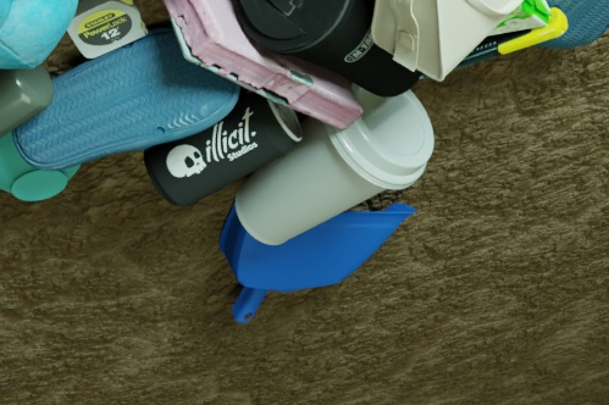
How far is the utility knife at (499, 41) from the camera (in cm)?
113.2
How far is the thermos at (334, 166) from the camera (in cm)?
118.9
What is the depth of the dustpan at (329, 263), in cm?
141.1
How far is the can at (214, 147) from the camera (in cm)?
112.0
